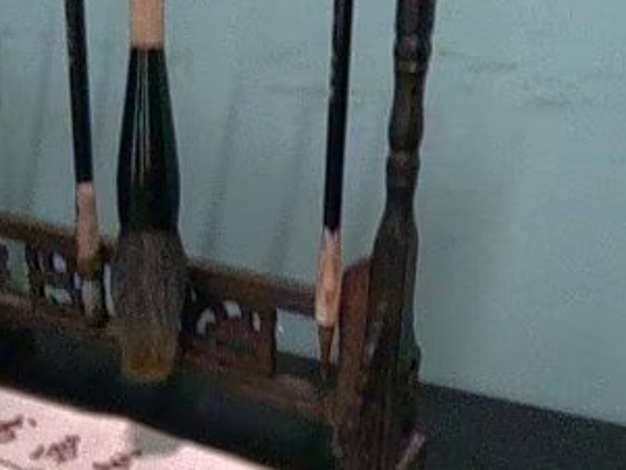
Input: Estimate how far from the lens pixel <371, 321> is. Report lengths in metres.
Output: 0.310 m
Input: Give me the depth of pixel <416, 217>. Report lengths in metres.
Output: 0.449 m
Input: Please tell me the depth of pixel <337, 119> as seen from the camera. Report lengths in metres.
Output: 0.287 m
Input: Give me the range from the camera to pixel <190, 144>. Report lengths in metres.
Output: 0.486 m
